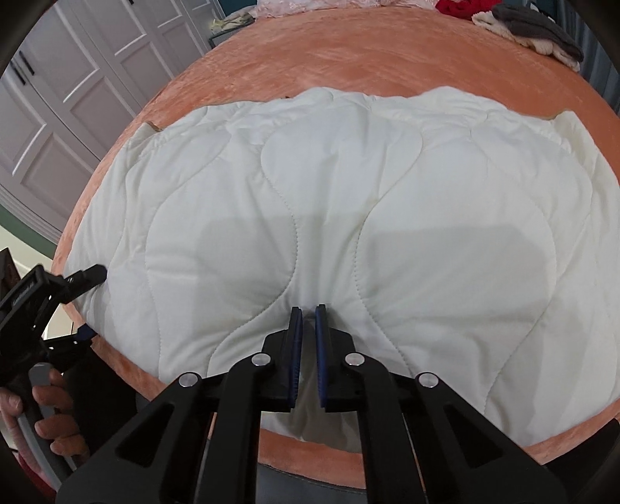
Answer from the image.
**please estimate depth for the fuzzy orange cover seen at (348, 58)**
12.2 inches.

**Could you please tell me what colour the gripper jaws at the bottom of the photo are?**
The gripper jaws are black.

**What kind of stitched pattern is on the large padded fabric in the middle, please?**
Curved, wavy quilting lines

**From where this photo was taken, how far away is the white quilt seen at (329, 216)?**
4.8 inches.

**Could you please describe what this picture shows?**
A white quilted cover is spread over an orange surface that looks like a bed, with black gripper jaws in front, a hand holding another black gripper at the left, and panelled cupboard doors and piled fabrics in the background.

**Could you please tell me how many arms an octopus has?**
Eight arms

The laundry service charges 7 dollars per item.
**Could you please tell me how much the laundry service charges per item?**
7 dollars

